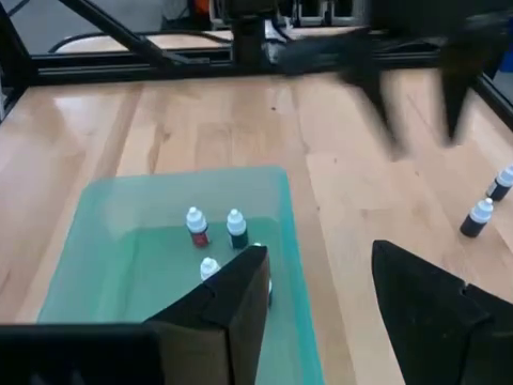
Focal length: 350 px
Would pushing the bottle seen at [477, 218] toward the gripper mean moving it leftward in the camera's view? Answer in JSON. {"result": "yes"}
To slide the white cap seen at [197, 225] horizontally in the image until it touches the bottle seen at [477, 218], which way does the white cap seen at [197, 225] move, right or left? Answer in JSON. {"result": "right"}
